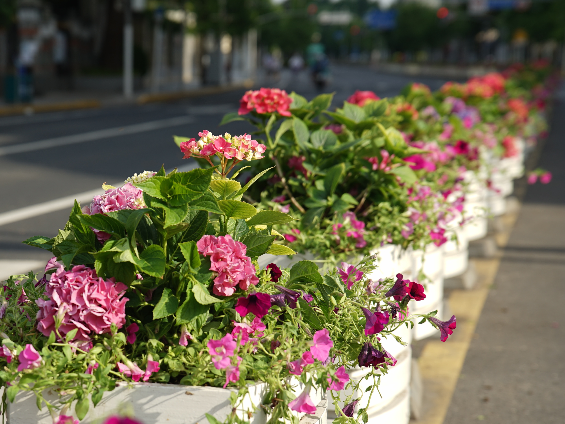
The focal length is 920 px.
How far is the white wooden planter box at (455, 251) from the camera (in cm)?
538.7
